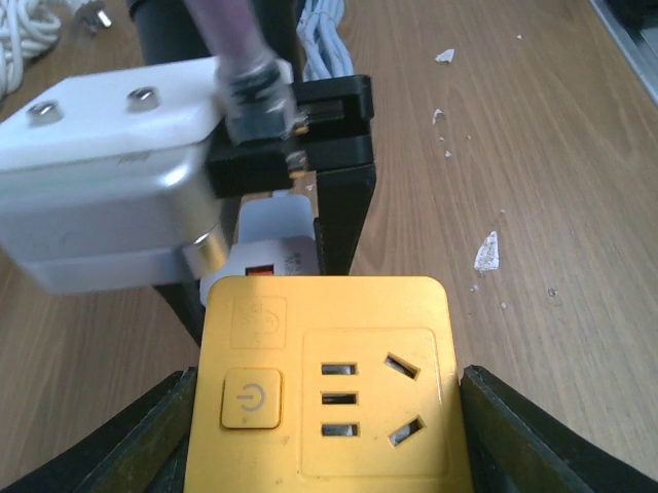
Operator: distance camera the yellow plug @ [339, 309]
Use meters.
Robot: about 0.097 meters
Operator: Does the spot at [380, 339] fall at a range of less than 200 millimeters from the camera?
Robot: yes
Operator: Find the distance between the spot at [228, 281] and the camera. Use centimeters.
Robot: about 10.0 centimeters
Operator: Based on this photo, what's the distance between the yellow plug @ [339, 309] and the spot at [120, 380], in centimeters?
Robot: about 19.7 centimeters
